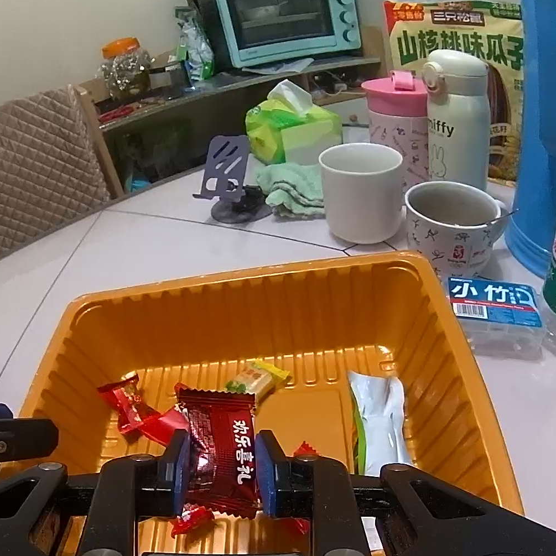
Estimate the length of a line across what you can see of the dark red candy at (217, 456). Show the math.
True size ~ 4.4 cm
Opposite edges: (215, 390), (220, 513)
Size in pixels = sqrt((220 - 215)**2 + (513 - 390)**2) = 123 px
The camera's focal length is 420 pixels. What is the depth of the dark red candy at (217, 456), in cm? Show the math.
Distance = focal length * true size / size in pixels = 420 * 4.4 / 123 = 15.0 cm
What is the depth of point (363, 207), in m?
0.360
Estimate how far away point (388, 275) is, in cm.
27.0
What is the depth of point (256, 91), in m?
1.168
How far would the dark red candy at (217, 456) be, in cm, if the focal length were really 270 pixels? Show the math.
Distance = focal length * true size / size in pixels = 270 * 4.4 / 123 = 9.7 cm
